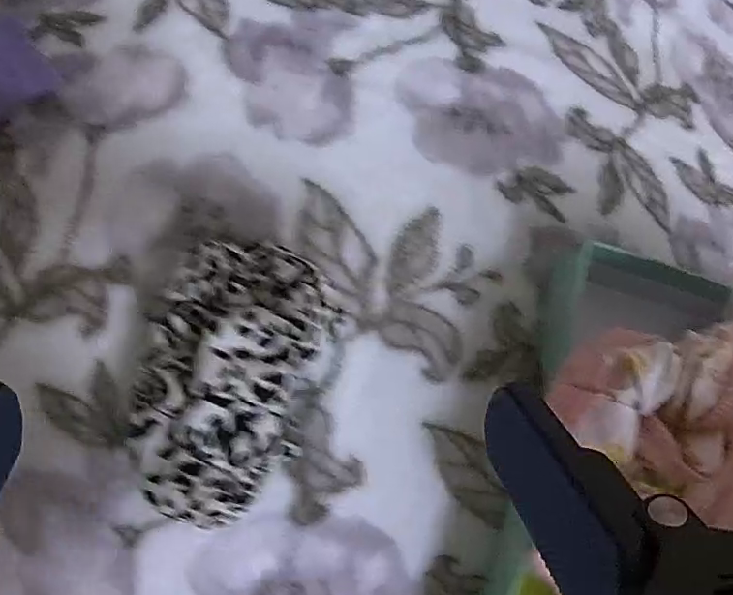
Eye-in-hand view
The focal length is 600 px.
At what distance from the camera does the spot at pixel (591, 78) appear?
[A] 26 cm
[B] 13 cm
A
What is the distance between the camera and the spot at pixel (202, 50)?
[A] 102 cm
[B] 47 cm
[C] 22 cm
[D] 10 cm
C
Camera-to-spot at pixel (23, 223) range?
[A] 34 cm
[B] 19 cm
B
Let me know the depth of the spot at pixel (371, 493).
[A] 37 cm
[B] 10 cm
[C] 19 cm
[D] 72 cm
C
